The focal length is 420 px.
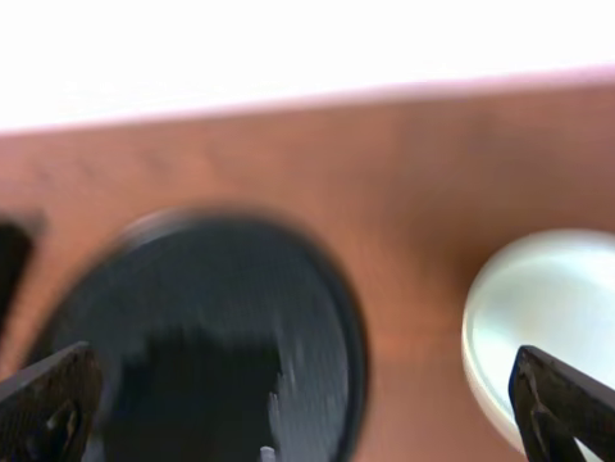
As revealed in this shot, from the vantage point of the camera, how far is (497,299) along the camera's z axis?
1.281 ft

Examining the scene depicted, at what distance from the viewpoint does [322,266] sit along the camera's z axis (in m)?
0.456

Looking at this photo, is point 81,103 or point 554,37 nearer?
point 554,37

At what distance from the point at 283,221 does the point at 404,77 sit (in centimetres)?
24.3

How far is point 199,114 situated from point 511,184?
43.8 cm

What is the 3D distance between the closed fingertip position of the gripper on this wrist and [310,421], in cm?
31.1

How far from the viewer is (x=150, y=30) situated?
49.4cm

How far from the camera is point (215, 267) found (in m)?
0.477

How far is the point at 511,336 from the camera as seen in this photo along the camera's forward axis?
1.234 feet

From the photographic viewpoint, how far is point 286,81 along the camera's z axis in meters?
0.550

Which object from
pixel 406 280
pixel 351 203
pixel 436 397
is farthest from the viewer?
pixel 351 203

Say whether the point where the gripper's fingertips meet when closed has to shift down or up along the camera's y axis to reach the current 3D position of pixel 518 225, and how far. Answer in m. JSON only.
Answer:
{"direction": "up", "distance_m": 0.041}

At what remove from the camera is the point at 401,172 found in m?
0.500

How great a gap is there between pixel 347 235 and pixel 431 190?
0.110m

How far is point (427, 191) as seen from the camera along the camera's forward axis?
47.9cm

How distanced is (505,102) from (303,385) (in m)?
0.419

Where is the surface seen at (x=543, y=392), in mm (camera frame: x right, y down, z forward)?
(50, 34, 88)

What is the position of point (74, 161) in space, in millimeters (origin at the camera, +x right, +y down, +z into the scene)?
(-357, -107, 627)

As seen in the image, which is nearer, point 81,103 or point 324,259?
point 324,259

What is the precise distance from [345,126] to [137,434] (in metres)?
0.429

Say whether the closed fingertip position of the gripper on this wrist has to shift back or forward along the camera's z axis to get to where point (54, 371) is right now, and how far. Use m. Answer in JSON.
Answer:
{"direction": "back", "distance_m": 0.023}

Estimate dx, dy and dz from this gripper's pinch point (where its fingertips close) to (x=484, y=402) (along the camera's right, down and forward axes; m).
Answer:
(0.154, 0.112, 0.263)

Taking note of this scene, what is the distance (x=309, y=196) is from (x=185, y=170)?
187mm

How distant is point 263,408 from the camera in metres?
0.388

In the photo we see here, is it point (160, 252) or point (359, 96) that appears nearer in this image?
point (160, 252)

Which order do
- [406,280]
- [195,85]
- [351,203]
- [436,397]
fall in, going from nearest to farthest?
1. [436,397]
2. [406,280]
3. [351,203]
4. [195,85]

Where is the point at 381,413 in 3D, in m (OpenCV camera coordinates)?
(0.065, 0.162, 0.370)
